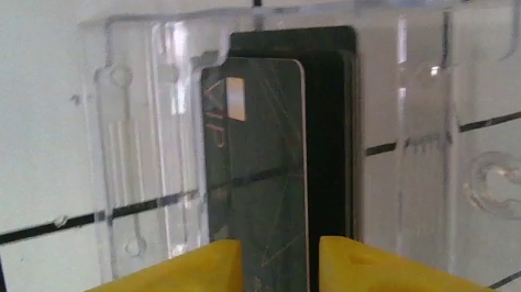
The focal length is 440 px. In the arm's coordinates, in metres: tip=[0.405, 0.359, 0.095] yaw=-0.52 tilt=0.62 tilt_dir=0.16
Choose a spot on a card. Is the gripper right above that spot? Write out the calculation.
Card: pixel (259, 195)
Spot straight below the gripper: (220, 214)
Offset right in the picture ≈ 0.005 m
Offset up in the picture ≈ 0.009 m
Picture right, in the arm's axes = (cos(yaw), sin(yaw)) = (cos(-0.52), sin(-0.52)) = (0.868, -0.497)
Picture up, in the arm's axes = (-sin(yaw), cos(yaw)) = (0.497, 0.868)
Move = offset right × picture right + offset up × picture up = 0.005 × (0.868, -0.497) + 0.009 × (0.497, 0.868) = (0.009, 0.005) m
Target = tip + move = (0.405, 0.359) + (0.009, 0.005) = (0.414, 0.364) m
Length of the move = √(0.009² + 0.005²) = 0.010 m
Lined up (within 0.02 m)? 0.010 < 0.02, so yes
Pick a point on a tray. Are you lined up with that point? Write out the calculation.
Tray: pixel (490, 108)
Spot straight below the gripper: (220, 214)
Offset right in the picture ≈ 0.171 m
Offset up in the picture ≈ 0.016 m
Picture right, in the arm's axes = (cos(yaw), sin(yaw)) = (cos(-0.52), sin(-0.52)) = (0.868, -0.497)
Picture up, in the arm's axes = (-sin(yaw), cos(yaw)) = (0.497, 0.868)
Move = offset right × picture right + offset up × picture up = 0.171 × (0.868, -0.497) + 0.016 × (0.497, 0.868) = (0.156, -0.071) m
Target = tip + move = (0.405, 0.359) + (0.156, -0.071) = (0.561, 0.288) m
Length of the move = √(0.156² + (-0.071)²) = 0.171 m
Lined up (within 0.02 m)? 0.171 ≥ 0.02, so no
